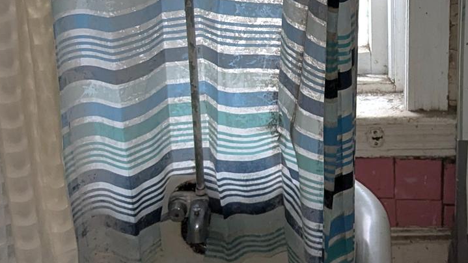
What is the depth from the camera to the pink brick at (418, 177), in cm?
230.2
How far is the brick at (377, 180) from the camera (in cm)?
230.5
